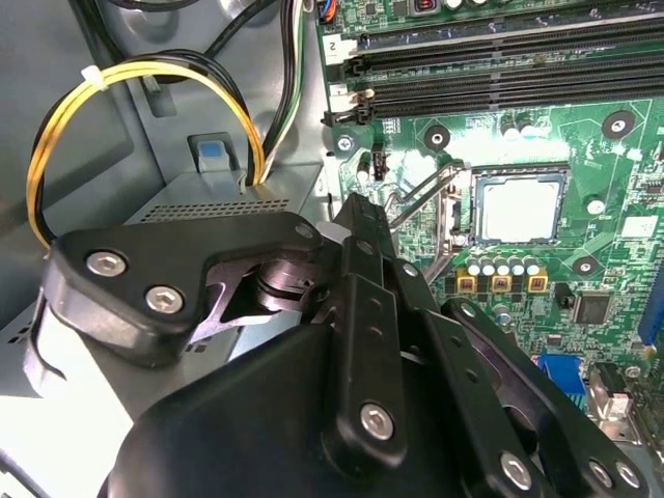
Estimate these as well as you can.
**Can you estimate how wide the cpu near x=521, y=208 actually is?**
Approximately 3.9 cm.

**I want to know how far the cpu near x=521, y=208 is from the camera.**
Estimated at 19.8 cm.

